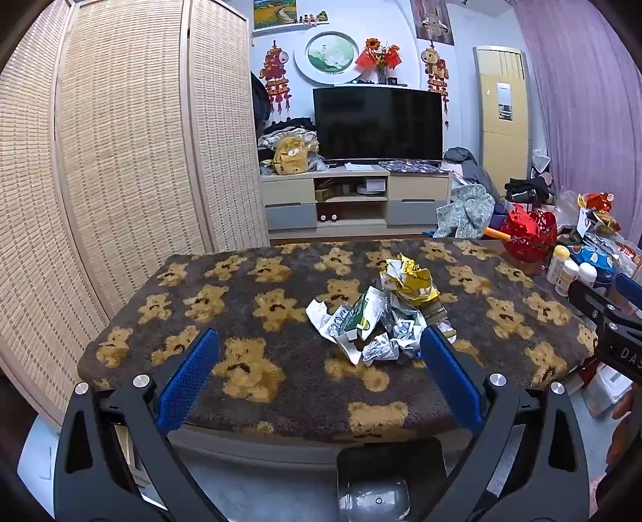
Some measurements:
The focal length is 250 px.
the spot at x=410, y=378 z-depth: 1.0 ft
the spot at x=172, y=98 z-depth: 1.9 ft
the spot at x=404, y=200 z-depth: 5.4 ft
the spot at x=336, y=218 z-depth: 6.0 ft
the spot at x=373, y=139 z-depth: 5.9 ft
